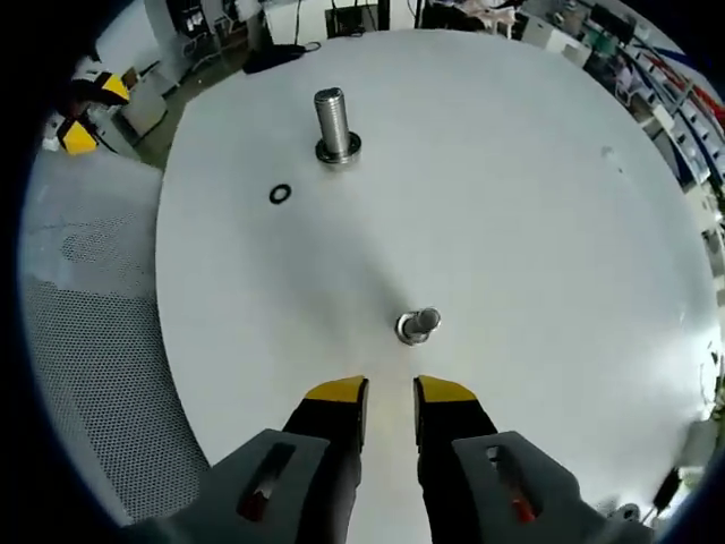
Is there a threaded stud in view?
Yes
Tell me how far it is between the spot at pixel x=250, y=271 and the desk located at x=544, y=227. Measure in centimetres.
23.4 centimeters
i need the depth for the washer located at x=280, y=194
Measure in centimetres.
17.3 centimeters
